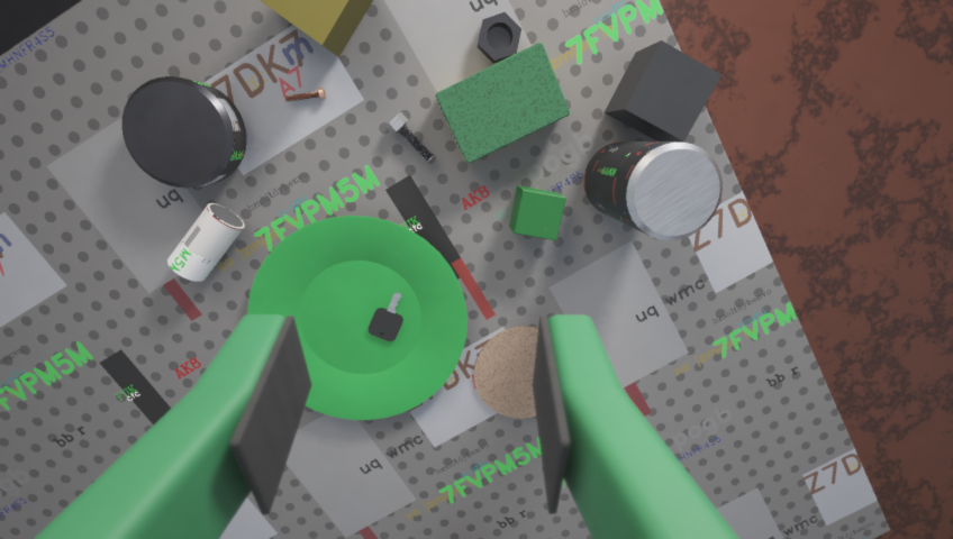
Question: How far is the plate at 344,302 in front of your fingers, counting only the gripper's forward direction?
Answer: It's 11 in.

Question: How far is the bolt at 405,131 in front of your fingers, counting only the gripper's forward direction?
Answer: It's 13 in.

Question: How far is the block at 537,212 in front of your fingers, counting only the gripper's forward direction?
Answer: It's 12 in.

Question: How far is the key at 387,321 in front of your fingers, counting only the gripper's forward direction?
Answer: It's 11 in.

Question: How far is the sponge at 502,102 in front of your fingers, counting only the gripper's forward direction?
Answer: It's 13 in.

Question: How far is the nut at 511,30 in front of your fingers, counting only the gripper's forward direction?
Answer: It's 14 in.

